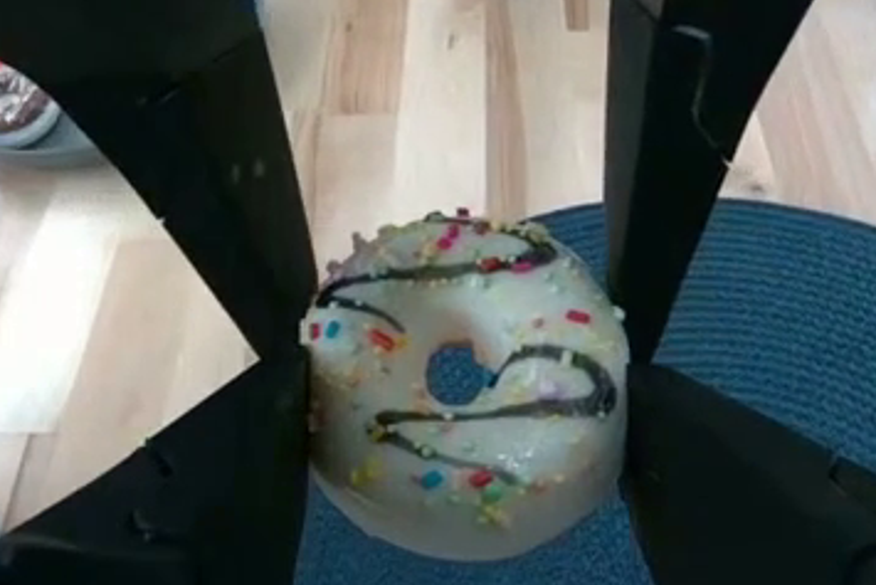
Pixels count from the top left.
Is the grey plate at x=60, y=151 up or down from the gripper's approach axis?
down
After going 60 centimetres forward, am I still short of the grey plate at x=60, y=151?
no
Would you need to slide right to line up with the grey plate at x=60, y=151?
no
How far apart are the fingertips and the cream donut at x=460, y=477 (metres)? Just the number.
0.019
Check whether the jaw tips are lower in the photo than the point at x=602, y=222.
yes
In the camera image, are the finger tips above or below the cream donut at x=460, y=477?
above
